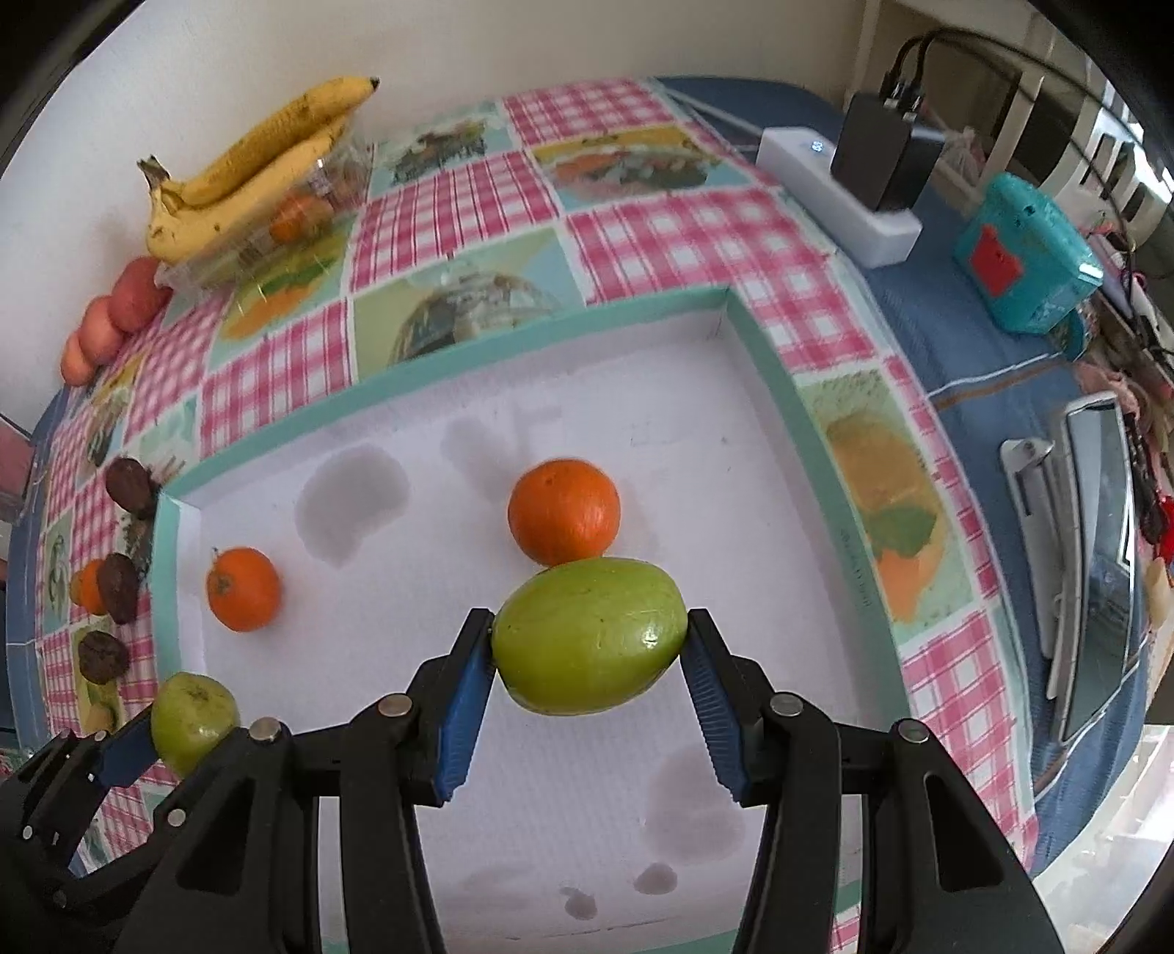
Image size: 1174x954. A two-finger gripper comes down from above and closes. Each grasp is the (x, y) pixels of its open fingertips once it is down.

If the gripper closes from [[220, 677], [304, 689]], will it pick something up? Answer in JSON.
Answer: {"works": false, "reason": "misses"}

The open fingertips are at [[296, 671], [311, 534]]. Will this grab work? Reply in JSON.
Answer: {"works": false, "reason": "misses"}

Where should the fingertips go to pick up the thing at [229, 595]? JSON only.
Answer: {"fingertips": [[252, 657], [269, 531]]}

